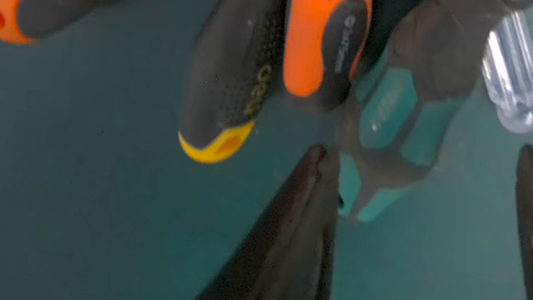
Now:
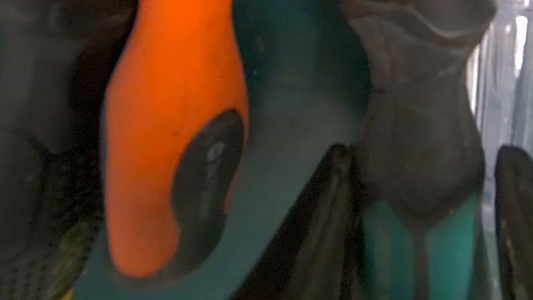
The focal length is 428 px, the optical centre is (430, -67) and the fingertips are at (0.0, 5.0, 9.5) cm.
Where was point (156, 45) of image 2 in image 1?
out of view
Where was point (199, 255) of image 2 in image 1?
[334, 100]
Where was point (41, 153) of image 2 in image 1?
[256, 7]
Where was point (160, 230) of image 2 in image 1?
[312, 64]
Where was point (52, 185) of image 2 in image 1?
[259, 32]
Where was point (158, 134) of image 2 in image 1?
out of view
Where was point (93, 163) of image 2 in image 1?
[281, 22]
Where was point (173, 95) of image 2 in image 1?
out of view
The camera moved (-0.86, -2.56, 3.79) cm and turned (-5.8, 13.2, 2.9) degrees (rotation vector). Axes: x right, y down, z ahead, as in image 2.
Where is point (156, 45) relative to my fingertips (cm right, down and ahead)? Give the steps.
In image 1: out of view, so can't triangulate
Estimated depth ≈ 7.6 cm
Right of the camera = (x − centre x) × depth ÷ focal length = (156 − 430) × 7.6 ÷ 428 = -4.9 cm
Down from the camera = (y − centre y) × depth ÷ focal length = (45 − (-67)) × 7.6 ÷ 428 = 2.0 cm
Offset = (right, down, depth) − fingertips = (-4.9, 2.0, 7.6) − (0.0, 5.0, 9.5) = (-4.9, -3.0, -1.9) cm
Between the fingers? no
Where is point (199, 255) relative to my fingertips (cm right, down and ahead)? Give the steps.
In image 1: (334, 100)
Lens distortion: small
With the camera's turn undone = (334, 100) rotated by (5.8, -13.2, -2.9) degrees = (237, 70)
Parallax in y = 70 − 255 = -185 px
Pixels from centre = 70 − (-67) = 137 px
Depth = (focal length × move down − pixels from centre × move ahead) ÷ parallax = (428 × (-2.56) − 137 × 3.79) ÷ (-185) = (-1095.68 − 519.23) ÷ (-185) = -1614.91 ÷ (-185) = 8.7 cm
Right of the camera ≈ -4.8 cm
Down from the camera ≈ 6.2 cm
Offset = (right, down, depth) − fingertips = (-4.8, 6.2, 8.7) − (0.0, 5.0, 9.5) = (-4.8, 1.2, -0.8) cm
Between the fingers? maybe
